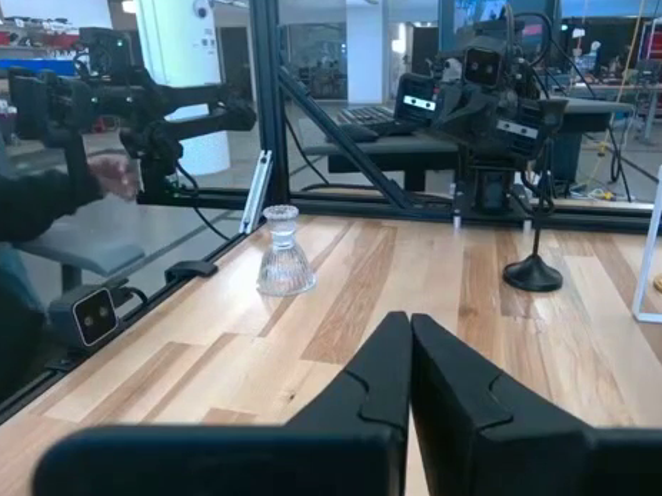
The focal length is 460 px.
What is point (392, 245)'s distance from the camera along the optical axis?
66.4 centimetres

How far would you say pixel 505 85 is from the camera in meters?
0.518

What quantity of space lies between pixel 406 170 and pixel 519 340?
2.201 feet

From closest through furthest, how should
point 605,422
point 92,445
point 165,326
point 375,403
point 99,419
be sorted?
point 92,445 → point 375,403 → point 605,422 → point 99,419 → point 165,326

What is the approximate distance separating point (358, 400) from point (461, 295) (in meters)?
0.473

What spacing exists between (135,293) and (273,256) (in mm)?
151

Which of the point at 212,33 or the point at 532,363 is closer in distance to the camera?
the point at 532,363

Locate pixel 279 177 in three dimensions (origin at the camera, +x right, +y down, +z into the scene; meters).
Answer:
(-0.085, -0.118, 0.802)

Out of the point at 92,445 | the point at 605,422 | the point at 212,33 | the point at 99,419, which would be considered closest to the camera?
the point at 92,445

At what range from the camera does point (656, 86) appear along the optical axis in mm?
3629

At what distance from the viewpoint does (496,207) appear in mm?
708

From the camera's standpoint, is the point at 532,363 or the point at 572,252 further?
the point at 572,252

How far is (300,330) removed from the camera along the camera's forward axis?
458 mm

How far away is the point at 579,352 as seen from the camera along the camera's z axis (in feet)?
1.317

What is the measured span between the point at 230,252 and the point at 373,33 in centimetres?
338.0

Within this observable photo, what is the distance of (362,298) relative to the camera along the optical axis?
1.696ft

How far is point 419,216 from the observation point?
755 mm

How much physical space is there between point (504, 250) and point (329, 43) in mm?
3488

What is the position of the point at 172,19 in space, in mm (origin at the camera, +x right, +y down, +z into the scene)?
(-1126, -1633, 3433)

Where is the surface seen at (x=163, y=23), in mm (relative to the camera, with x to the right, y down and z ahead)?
(-1180, -1592, 3417)

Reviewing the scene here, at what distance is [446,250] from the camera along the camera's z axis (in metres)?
0.633

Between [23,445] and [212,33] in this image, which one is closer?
[23,445]

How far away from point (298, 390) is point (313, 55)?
3.752 m
